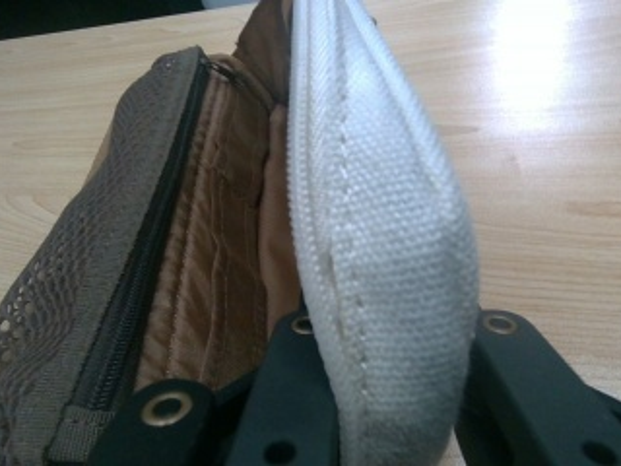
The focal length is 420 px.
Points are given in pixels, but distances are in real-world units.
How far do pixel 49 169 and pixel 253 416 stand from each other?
11.39 inches

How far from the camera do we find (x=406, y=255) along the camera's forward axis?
0.208ft

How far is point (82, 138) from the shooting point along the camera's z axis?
0.304 metres

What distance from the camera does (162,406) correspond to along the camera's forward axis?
6.0 centimetres

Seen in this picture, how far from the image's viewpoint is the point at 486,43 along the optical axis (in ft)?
0.831

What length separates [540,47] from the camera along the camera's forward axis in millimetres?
236

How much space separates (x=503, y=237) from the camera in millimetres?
157

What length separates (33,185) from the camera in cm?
27.9

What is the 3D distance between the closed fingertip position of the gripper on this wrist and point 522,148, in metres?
0.118

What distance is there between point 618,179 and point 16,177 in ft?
1.128

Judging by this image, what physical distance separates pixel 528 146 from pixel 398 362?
6.35 inches

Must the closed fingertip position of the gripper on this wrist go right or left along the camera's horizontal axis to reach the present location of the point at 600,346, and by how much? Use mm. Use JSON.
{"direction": "right", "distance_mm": 72}

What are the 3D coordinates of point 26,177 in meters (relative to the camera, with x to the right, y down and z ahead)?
(-0.185, -0.036, 0.289)

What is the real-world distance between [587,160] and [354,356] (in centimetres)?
16.4

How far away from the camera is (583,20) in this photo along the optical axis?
0.792ft

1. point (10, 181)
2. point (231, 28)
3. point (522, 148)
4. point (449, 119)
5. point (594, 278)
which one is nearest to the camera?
point (594, 278)

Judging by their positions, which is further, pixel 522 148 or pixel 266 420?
pixel 522 148

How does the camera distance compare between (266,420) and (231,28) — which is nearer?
(266,420)

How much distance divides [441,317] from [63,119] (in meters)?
0.357

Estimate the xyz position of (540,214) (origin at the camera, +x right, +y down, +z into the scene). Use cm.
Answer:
(9.1, -0.7, 16.0)

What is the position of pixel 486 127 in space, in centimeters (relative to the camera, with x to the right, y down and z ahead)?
(8.7, -5.2, 20.2)

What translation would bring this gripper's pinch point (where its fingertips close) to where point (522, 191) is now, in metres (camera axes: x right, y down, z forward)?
(0.071, -0.024, 0.058)

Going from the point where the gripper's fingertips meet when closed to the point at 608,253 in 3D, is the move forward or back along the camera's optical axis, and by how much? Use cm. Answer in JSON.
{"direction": "forward", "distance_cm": 3.0}

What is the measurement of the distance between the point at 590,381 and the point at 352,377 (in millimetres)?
98

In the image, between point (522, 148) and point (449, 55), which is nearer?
point (522, 148)

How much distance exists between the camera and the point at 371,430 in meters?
0.062

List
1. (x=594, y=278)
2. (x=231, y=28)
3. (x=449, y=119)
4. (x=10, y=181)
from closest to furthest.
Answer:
(x=594, y=278), (x=449, y=119), (x=10, y=181), (x=231, y=28)
